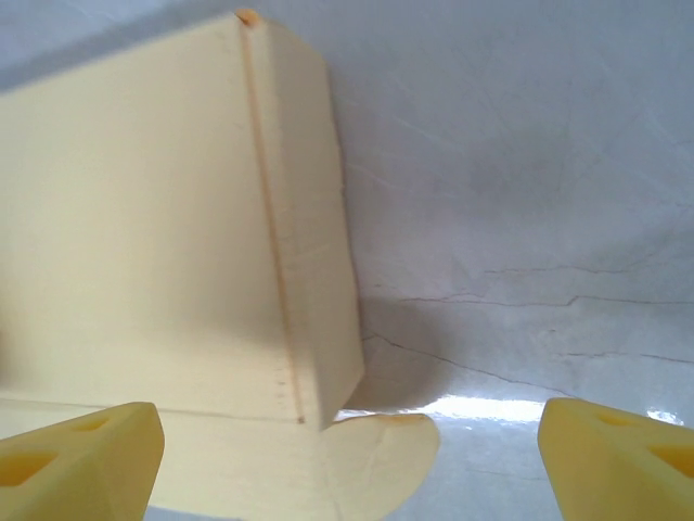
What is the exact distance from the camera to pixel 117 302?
0.429ft

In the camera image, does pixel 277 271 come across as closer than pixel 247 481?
Yes

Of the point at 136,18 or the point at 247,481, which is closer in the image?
the point at 247,481

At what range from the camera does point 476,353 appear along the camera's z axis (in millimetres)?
134

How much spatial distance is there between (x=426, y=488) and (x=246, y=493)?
0.063 meters

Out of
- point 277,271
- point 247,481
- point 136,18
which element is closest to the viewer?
point 277,271

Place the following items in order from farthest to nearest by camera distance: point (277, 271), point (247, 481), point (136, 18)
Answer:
point (136, 18)
point (247, 481)
point (277, 271)

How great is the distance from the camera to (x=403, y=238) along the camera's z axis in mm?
135

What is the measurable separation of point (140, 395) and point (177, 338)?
0.029m

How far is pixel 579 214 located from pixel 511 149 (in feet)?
0.085

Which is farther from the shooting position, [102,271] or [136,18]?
[136,18]

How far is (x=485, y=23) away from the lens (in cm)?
11.5

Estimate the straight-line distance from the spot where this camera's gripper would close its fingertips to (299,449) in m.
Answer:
0.032

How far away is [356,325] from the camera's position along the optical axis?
14.4cm

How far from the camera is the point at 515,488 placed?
5.43 inches

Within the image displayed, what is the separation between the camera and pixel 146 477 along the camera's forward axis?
88 millimetres

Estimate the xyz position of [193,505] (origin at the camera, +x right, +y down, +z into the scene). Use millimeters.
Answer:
(-51, 83, 144)

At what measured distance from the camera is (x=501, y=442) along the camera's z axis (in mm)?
137

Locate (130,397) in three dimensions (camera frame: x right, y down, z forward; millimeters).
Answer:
(-69, 44, 138)

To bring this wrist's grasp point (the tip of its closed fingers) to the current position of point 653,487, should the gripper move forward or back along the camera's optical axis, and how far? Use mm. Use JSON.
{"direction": "back", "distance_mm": 33}

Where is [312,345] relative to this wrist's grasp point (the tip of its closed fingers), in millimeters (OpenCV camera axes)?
(-9, -13, 17)

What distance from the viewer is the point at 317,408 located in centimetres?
11.2

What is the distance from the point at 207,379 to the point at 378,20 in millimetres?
116

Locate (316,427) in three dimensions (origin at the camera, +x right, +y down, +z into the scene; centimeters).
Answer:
(-0.7, 4.4, 11.3)

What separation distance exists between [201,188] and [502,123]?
0.084 m

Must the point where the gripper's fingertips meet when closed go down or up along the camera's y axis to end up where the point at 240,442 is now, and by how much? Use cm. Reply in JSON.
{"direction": "down", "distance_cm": 1.8}
